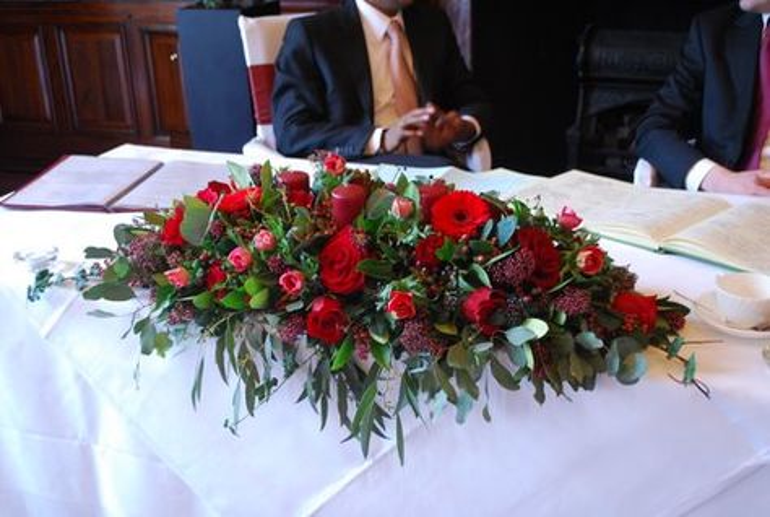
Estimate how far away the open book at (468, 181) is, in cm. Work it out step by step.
Edges: (375, 166), (529, 186)
Real span ≈ 28.9 cm
Span in pixels = √((529 − 375)² + (186 − 166)²) = 155 px
Focal length ≈ 860 px
Depth = focal length × real span / span in pixels = 860 × 28.9 / 155 = 160.3 cm
